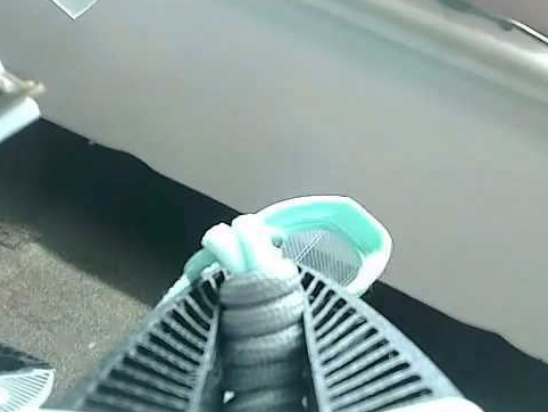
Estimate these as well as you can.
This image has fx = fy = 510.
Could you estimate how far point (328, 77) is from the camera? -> 40.8 centimeters.
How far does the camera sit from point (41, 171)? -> 53.6 centimeters.
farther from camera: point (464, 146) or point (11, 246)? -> Point (11, 246).
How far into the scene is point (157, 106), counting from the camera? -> 49.6 centimeters.
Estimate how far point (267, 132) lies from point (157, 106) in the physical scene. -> 11.7 centimeters.
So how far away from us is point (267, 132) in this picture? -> 45.8 centimeters.
